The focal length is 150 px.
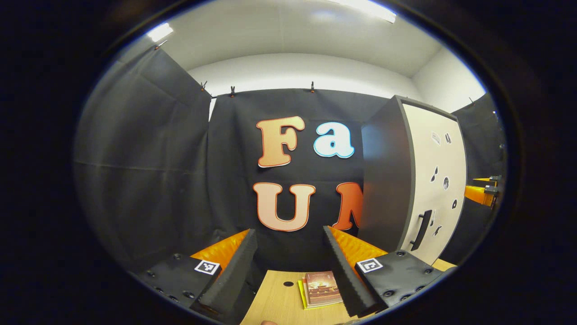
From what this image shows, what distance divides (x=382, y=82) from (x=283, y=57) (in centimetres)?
110.6

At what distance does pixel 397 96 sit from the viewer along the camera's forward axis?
0.903ft

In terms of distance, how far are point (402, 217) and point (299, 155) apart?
600 mm

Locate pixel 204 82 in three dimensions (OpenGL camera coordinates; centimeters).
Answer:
(-61.5, 67.7, -76.7)

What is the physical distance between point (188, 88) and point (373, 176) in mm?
1028

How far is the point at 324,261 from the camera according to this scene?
64.8 centimetres

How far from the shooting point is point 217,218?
2.255 ft

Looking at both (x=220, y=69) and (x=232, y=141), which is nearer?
(x=232, y=141)

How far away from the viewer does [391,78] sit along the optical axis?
1.131 meters

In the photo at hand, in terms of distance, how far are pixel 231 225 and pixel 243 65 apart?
5.445 feet

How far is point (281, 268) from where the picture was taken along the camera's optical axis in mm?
689

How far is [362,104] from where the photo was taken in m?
0.800

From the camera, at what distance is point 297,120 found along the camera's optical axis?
81.6cm

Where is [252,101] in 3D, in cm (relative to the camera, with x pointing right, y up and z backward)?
(-23.7, 47.7, -86.6)

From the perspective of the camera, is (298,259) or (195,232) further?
(298,259)

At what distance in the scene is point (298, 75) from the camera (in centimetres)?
111.1

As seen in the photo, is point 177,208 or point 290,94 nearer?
point 177,208
